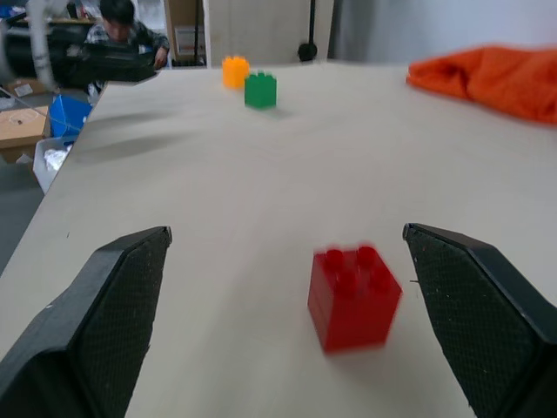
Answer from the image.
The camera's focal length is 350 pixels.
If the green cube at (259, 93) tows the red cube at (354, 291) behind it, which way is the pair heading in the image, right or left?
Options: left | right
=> left
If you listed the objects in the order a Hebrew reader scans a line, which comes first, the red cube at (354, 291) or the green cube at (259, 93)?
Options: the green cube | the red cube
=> the red cube
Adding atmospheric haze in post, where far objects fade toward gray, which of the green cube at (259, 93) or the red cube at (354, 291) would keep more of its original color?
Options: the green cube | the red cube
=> the red cube
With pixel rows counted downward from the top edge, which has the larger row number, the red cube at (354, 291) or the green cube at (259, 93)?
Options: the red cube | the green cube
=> the red cube
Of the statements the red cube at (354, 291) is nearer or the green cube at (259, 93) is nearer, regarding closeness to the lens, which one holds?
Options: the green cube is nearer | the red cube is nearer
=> the red cube is nearer
